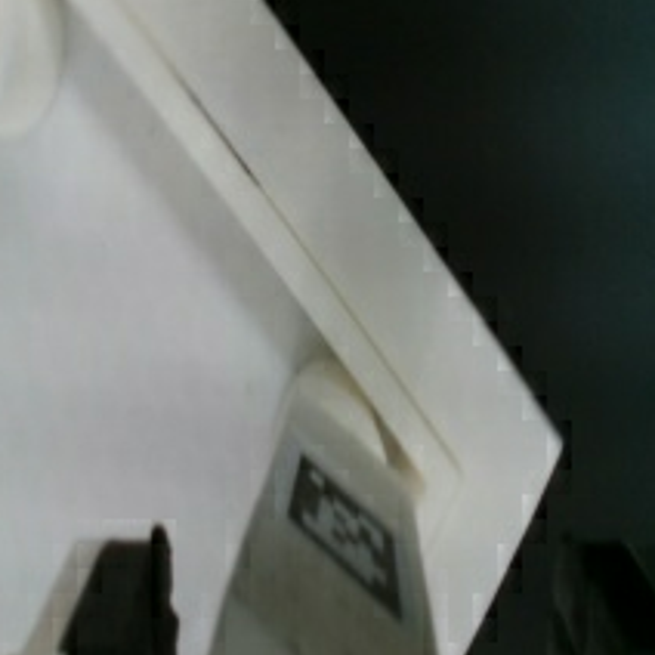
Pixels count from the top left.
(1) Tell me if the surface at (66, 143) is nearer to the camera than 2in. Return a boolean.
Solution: False
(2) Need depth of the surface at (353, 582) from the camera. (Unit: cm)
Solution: 7.8cm
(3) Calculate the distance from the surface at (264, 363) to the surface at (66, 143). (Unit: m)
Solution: 0.067m
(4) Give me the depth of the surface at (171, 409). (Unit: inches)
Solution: 6.0in
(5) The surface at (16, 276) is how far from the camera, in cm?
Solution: 14.4cm
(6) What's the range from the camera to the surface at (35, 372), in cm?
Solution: 14.8cm
